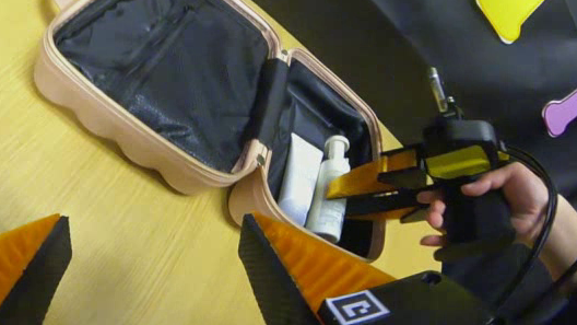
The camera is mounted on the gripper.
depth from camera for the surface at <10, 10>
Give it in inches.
8.3 in.

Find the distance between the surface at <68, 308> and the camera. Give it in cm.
19.5 cm.

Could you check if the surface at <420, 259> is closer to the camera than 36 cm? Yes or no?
No.

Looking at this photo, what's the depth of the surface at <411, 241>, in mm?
655 mm.

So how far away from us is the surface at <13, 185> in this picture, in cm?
19.0 cm.

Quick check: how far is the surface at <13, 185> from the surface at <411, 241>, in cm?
66.1 cm.

